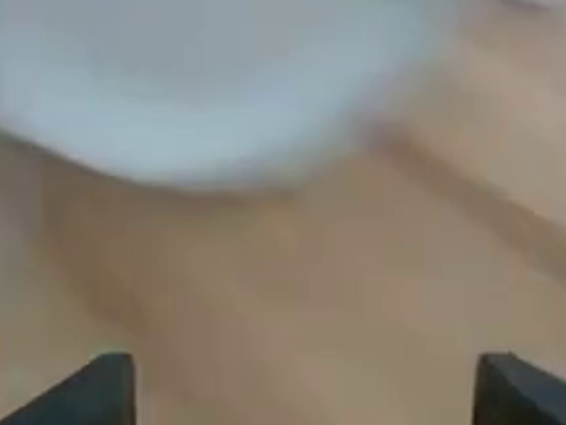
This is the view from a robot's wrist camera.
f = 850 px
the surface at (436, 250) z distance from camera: 0.251m.
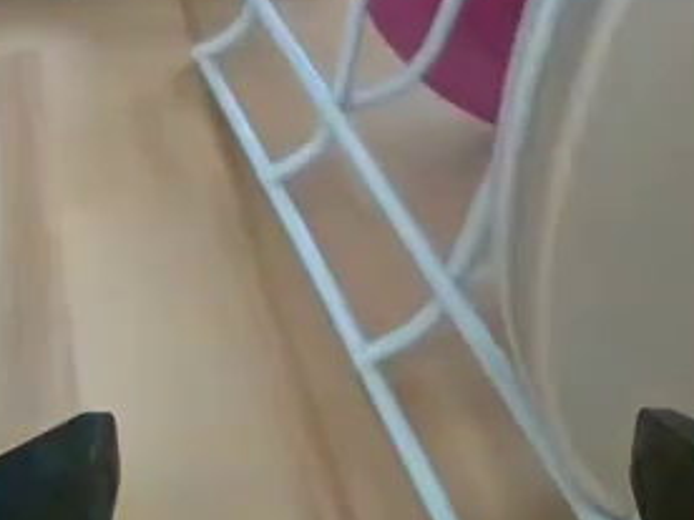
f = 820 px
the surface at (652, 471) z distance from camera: 0.101m.
